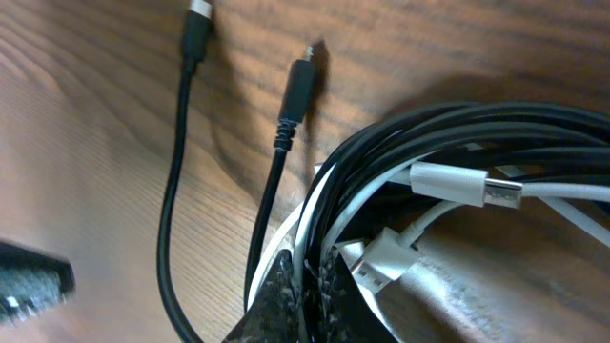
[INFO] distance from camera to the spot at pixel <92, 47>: 0.18 m
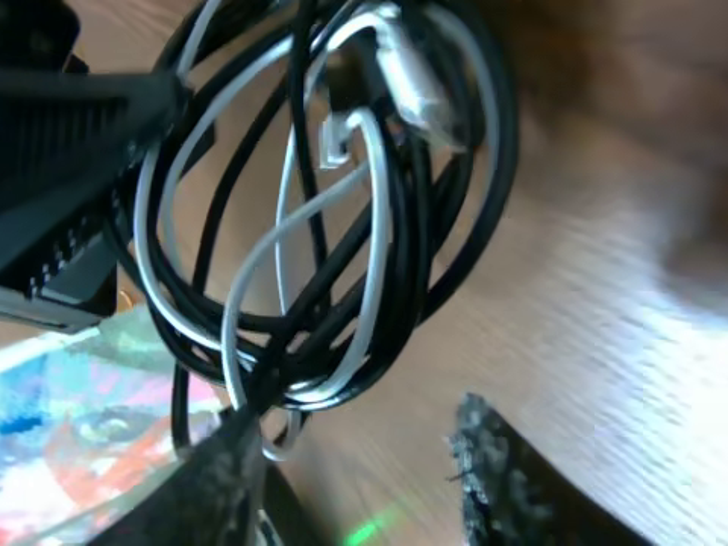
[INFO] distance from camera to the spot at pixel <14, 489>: 0.87 m
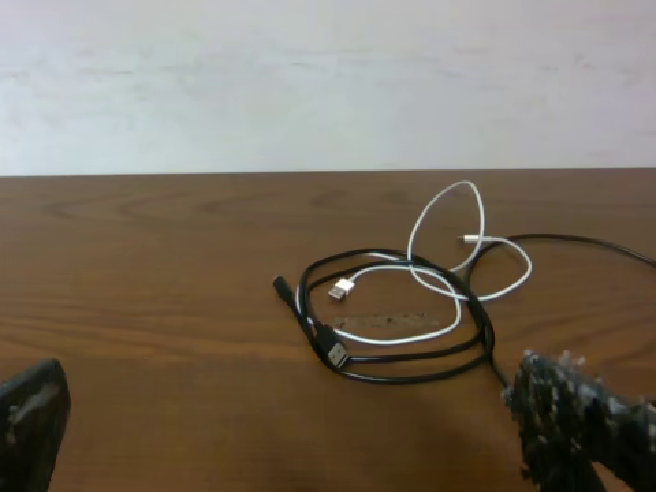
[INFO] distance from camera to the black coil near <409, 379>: 0.31 m
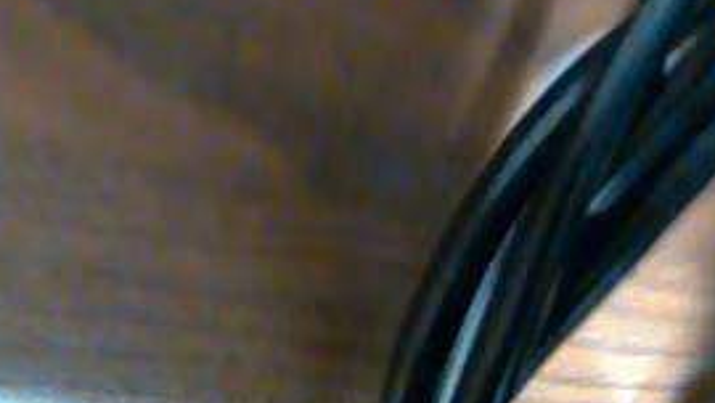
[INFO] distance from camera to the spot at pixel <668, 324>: 0.12 m
